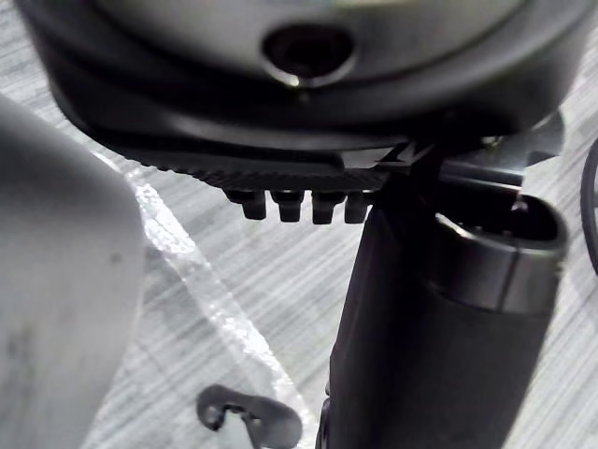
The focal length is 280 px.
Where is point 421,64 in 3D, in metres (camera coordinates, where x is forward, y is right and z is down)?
(0.045, 0.018, -0.029)

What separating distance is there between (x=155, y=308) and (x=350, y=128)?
553 millimetres

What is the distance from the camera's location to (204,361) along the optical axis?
51.6cm

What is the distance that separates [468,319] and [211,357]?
0.557 m

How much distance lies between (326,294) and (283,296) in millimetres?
90

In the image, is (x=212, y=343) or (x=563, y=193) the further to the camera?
(x=563, y=193)

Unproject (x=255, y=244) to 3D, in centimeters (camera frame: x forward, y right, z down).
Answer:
(55.7, -11.2, 0.4)

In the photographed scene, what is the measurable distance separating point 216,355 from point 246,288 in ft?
0.437

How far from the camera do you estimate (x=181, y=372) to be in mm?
506

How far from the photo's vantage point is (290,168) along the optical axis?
0.217ft

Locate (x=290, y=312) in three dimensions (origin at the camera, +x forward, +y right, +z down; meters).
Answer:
(0.561, -0.042, 0.142)

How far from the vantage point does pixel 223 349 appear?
0.526m

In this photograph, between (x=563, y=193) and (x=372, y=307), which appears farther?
(x=563, y=193)

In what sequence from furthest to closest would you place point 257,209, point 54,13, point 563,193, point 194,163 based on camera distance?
point 563,193, point 257,209, point 194,163, point 54,13

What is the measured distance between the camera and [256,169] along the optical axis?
6.7 cm

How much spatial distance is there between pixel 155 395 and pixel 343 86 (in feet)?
1.983

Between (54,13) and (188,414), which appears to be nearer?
(54,13)

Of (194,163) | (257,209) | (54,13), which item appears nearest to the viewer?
(54,13)

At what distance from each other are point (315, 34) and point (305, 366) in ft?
1.917

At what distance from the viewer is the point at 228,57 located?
44 mm

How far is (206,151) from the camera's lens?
0.057 m

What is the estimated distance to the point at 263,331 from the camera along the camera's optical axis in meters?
0.545

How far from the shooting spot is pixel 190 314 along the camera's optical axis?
1.696 feet
